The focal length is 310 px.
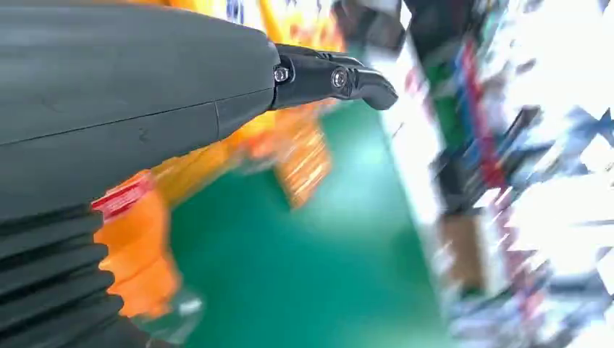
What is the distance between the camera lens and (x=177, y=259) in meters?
0.278

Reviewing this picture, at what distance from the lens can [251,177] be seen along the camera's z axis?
0.372m
